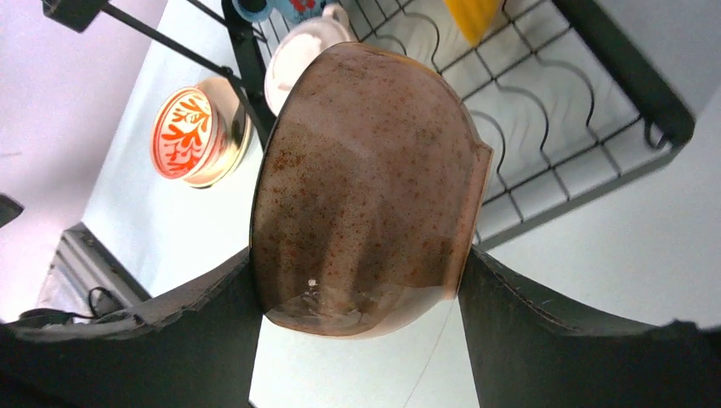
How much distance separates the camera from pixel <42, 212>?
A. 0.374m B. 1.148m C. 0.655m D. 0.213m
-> C
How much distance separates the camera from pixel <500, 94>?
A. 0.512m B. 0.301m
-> B
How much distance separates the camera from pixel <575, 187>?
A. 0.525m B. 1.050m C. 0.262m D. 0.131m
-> C
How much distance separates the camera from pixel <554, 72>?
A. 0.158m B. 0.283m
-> B
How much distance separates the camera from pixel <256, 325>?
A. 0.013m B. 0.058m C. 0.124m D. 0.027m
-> C
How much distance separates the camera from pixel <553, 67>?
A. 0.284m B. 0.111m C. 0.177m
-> A
